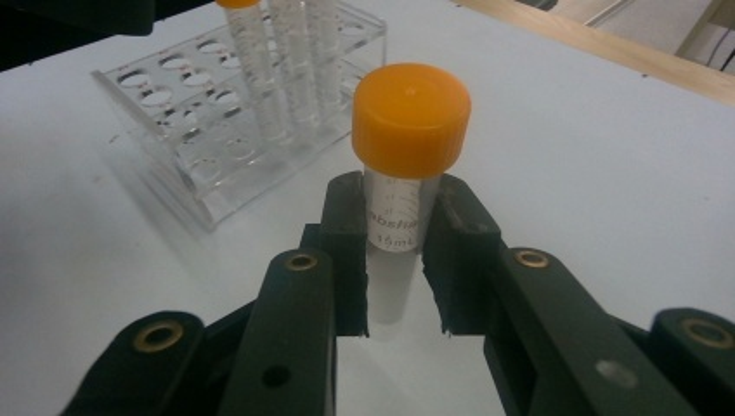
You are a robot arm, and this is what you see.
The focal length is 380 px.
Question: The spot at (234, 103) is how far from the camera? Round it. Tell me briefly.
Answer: 20 centimeters, roughly.

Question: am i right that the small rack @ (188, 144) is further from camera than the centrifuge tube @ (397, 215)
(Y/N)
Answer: Y

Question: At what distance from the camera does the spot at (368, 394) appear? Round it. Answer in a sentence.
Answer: I'd say 17 centimeters.

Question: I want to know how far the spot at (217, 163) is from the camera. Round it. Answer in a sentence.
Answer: The camera is 20 centimeters from the spot at (217, 163).

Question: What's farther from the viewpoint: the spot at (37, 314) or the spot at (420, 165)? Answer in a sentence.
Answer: The more distant is the spot at (37, 314).

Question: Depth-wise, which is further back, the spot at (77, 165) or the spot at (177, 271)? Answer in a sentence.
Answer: It's the spot at (77, 165).

